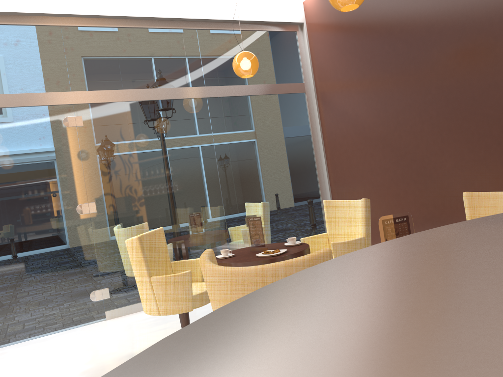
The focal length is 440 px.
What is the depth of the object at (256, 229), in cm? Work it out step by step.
Opposite edges: (252, 215), (258, 246)
Physical size ≈ 29.2 cm
Size in the image = √((258 - 252)² + (246 - 215)²) = 32 px
Distance from the camera = focal length × physical size / size in the image = 440 × 29.2 / 32 = 401.5 cm
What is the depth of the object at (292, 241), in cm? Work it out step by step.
Opposite edges: (284, 244), (301, 242)
Physical size ≈ 15.9 cm
Size in the image = √((301 - 284)² + (244 - 242)²) = 17 px
Distance from the camera = focal length × physical size / size in the image = 440 × 15.9 / 17 = 411.5 cm
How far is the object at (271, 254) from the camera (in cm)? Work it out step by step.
Opposite edges: (256, 254), (285, 251)
Physical size ≈ 25.4 cm
Size in the image = √((285 - 256)² + (254 - 251)²) = 29 px
Distance from the camera = focal length × physical size / size in the image = 440 × 25.4 / 29 = 385.4 cm
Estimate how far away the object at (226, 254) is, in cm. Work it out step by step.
Opposite edges: (216, 257), (234, 254)
Physical size ≈ 16.9 cm
Size in the image = √((234 - 216)² + (257 - 254)²) = 18 px
Distance from the camera = focal length × physical size / size in the image = 440 × 16.9 / 18 = 413.1 cm
